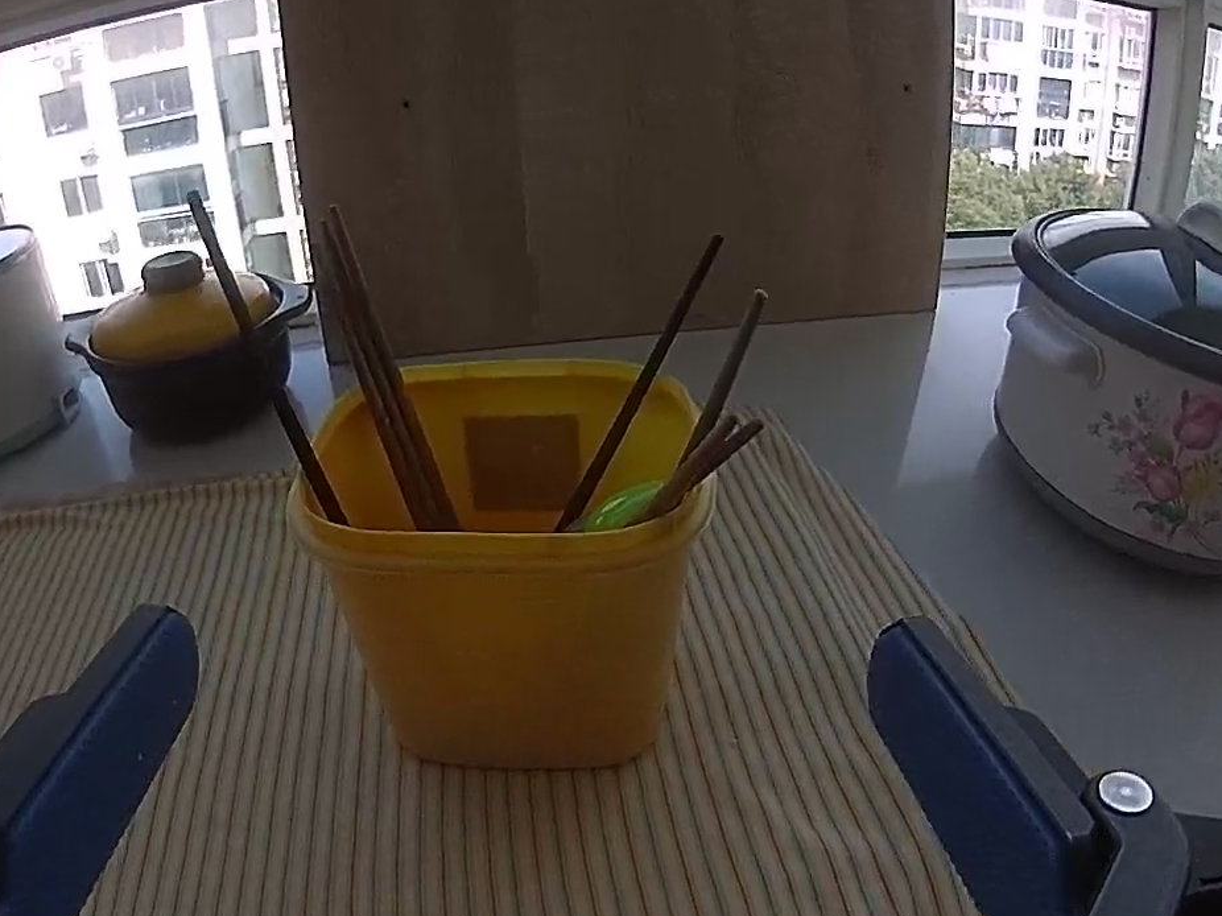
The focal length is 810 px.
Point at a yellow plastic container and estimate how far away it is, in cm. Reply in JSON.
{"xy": [508, 644], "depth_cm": 26.4}
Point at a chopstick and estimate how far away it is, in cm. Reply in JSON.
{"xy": [325, 502], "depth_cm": 27.6}
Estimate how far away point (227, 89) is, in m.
0.66
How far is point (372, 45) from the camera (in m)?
0.56
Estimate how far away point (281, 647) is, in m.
0.39
